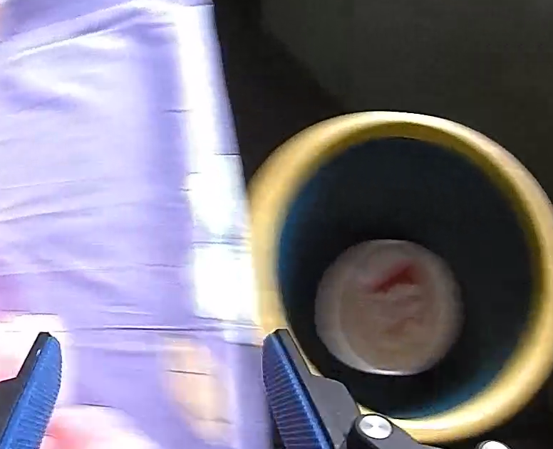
Between pixel 360,149 and pixel 324,440, the nearer to the camera turns out to be pixel 324,440.
Measured from the camera, the bin seen at 410,123 is 0.317m away.
The distance between the camera and pixel 115,112 comes out to 0.279m.
The camera sees pixel 226,447 at a depth of 0.181m.
In camera coordinates, pixel 117,268 has a depth of 0.227m.
A string stretched from the bin seen at 410,123 to pixel 117,268 would measure 0.232m.
The straight-line distance between pixel 366,332 and pixel 115,112 is 0.284m.
